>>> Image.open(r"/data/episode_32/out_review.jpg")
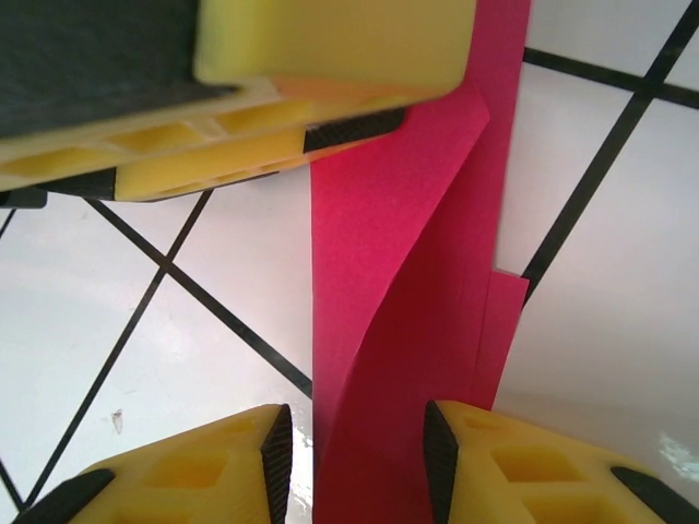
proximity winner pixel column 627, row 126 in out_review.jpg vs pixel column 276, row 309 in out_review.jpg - Pixel column 627, row 126 in out_review.jpg
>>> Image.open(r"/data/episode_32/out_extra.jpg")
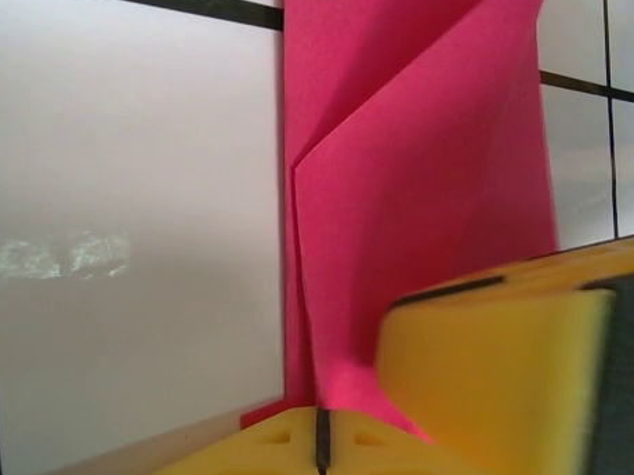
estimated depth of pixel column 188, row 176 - 84 millimetres
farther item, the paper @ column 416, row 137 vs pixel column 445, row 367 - The paper @ column 416, row 137
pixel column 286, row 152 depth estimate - 95 millimetres
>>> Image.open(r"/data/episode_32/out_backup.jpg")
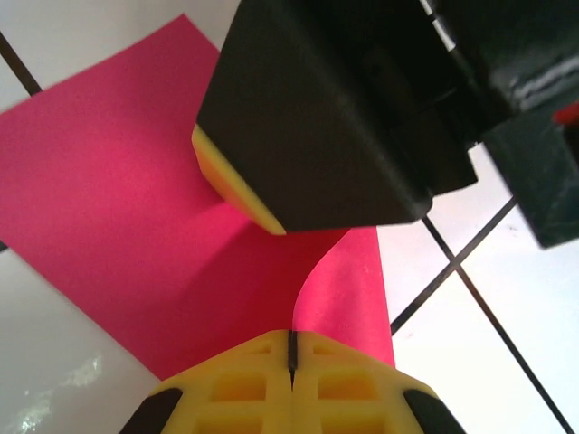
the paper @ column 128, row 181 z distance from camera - 116 millimetres
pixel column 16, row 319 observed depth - 99 millimetres
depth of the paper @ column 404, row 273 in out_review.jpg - 100 millimetres
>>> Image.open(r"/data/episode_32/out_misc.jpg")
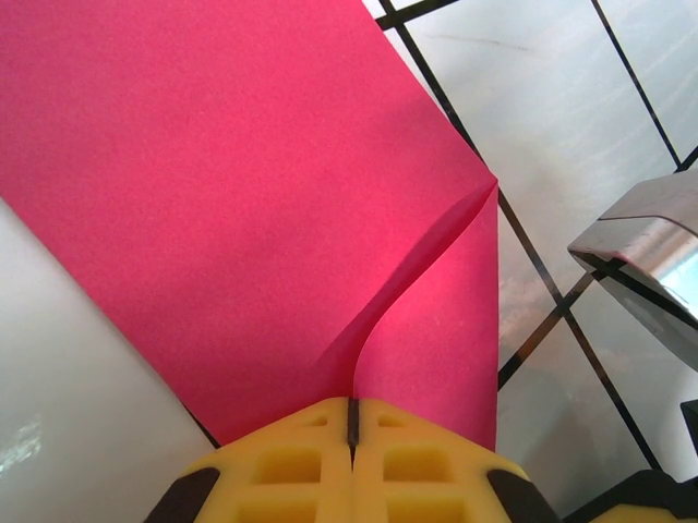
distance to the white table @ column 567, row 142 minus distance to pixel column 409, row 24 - 24 millimetres
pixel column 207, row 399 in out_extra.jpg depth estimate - 85 millimetres
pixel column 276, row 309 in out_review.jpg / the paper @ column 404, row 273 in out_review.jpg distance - 41 millimetres
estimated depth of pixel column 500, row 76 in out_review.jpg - 104 millimetres
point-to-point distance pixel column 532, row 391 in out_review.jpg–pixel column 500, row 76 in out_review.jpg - 74 millimetres
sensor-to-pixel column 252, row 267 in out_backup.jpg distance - 125 millimetres
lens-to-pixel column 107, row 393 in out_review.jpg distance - 143 millimetres
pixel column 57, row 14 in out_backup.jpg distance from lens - 119 millimetres
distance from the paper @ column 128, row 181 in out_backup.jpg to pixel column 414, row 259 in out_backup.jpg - 114 millimetres
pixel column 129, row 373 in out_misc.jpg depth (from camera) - 80 millimetres
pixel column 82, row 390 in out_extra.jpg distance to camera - 73 millimetres
